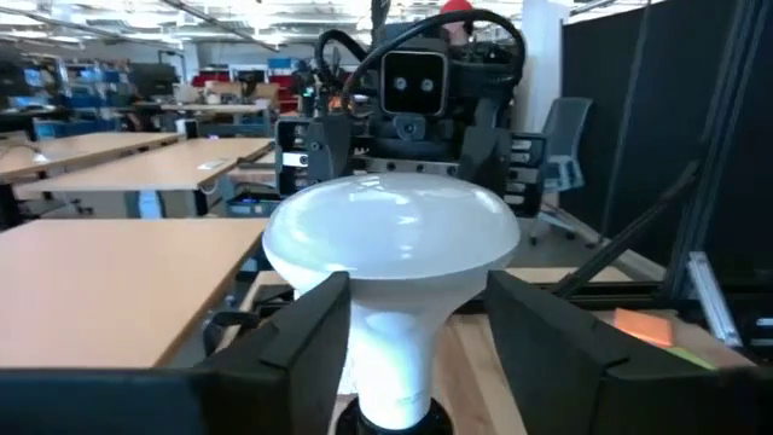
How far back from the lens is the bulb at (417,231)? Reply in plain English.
About 0.14 meters.
